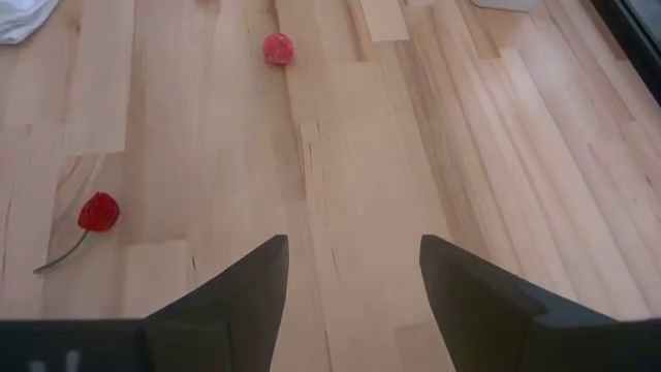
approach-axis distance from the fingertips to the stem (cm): 10.1
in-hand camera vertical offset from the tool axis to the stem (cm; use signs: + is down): 7.6
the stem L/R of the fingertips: left
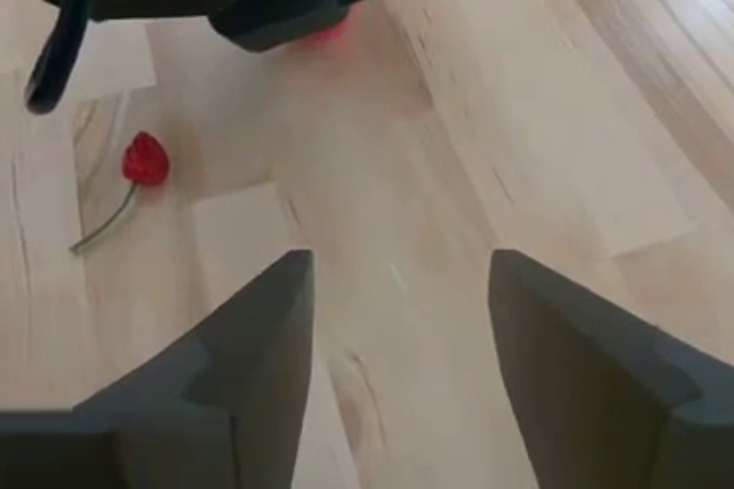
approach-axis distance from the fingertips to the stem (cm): 18.8
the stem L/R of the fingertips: left
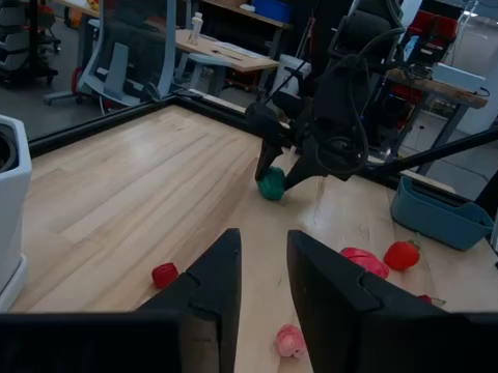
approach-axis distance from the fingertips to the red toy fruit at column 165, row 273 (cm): 18.2
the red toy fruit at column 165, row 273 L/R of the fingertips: left
